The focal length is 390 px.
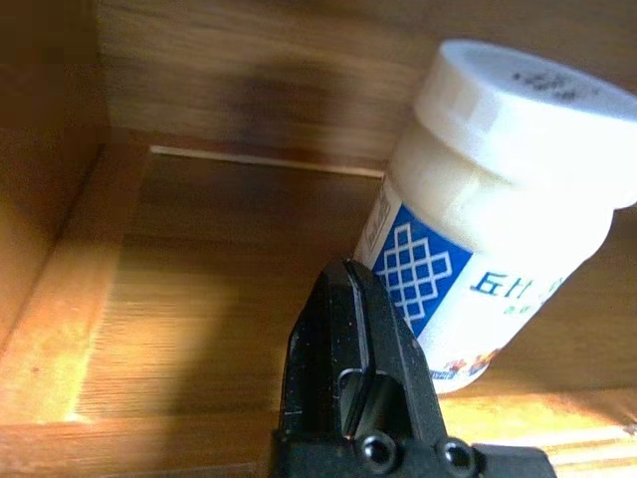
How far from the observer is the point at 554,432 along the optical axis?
13.2 centimetres

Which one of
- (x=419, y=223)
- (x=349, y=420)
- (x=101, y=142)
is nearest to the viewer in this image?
(x=349, y=420)

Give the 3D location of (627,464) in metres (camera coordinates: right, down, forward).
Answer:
(0.109, 0.079, 0.136)

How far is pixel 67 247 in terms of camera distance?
0.156m

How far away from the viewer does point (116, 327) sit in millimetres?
125

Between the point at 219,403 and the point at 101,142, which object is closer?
the point at 219,403

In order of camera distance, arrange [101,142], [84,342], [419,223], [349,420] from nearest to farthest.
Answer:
[349,420] < [419,223] < [84,342] < [101,142]

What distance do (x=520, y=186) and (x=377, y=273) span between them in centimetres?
4.0

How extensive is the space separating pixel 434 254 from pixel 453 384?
0.168ft

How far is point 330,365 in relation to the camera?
0.221ft

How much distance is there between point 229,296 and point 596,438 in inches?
5.56

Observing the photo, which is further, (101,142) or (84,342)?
(101,142)

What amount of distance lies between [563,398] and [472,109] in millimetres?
135

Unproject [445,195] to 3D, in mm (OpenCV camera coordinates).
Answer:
(28, -10, 87)

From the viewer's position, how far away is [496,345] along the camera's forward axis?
11.6 centimetres

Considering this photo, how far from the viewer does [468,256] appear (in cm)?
9.0

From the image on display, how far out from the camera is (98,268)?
0.144 m

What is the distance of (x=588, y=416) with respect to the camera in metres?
0.146

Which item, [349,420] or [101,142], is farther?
[101,142]

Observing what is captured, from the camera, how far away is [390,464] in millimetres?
59

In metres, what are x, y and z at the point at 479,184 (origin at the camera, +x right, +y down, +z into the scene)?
(0.034, -0.012, 0.083)
